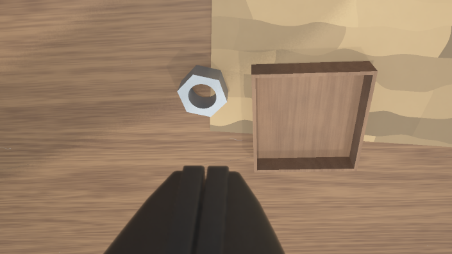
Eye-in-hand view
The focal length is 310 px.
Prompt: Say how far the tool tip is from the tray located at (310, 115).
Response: Around 223 mm, I'd say.

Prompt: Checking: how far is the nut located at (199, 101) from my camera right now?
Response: Roughly 287 mm.

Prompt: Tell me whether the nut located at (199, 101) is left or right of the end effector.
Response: Left, judging by the image.

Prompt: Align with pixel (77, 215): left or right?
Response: It's left for pixel (77, 215).

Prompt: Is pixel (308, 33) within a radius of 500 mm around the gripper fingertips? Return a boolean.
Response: True

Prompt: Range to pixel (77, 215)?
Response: It's roughly 394 mm from the lens.

